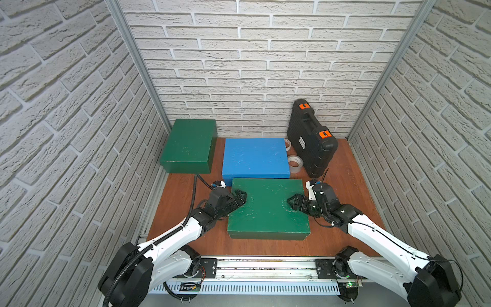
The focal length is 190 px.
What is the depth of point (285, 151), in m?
1.018
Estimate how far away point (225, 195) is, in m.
0.658
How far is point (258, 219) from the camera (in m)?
0.773
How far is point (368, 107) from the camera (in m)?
1.051
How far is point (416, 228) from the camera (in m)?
0.763
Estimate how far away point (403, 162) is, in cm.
82.8
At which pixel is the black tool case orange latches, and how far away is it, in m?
(303, 124), 0.984 m
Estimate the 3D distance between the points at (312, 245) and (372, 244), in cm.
34.8
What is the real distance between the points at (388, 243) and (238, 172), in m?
0.630
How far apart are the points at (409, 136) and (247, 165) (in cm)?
72.8
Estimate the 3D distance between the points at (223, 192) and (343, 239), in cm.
59.1
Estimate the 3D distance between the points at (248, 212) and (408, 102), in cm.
83.9
